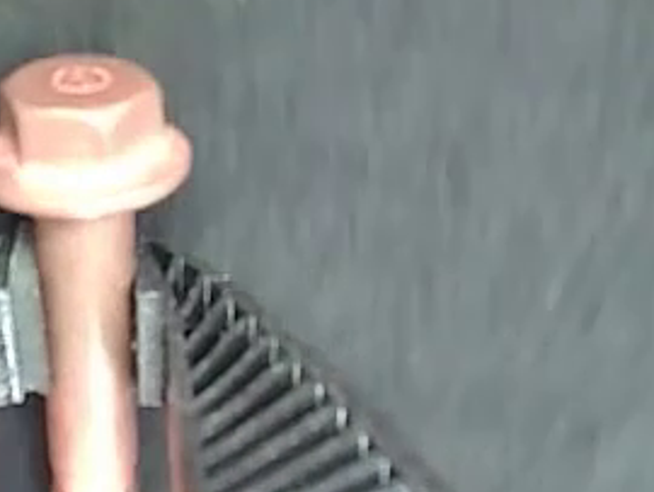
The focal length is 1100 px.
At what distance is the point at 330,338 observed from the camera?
16.6 cm

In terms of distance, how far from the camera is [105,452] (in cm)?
13.8

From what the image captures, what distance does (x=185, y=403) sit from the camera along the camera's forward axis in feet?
0.338

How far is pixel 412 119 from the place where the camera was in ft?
0.482

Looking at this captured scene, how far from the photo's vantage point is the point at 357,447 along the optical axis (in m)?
0.097

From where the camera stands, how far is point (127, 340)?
127 mm

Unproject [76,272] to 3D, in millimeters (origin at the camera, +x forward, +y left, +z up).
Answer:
(118, 27, -3)

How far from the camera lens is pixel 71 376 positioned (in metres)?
0.127

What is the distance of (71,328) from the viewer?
0.122m

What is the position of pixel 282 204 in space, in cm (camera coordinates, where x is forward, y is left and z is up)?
(15.2, 0.6, 0.6)

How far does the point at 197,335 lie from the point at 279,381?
0.040 feet

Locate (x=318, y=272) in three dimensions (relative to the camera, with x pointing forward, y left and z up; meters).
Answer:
(0.159, 0.001, -0.004)

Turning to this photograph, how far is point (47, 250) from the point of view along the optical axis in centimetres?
11.8
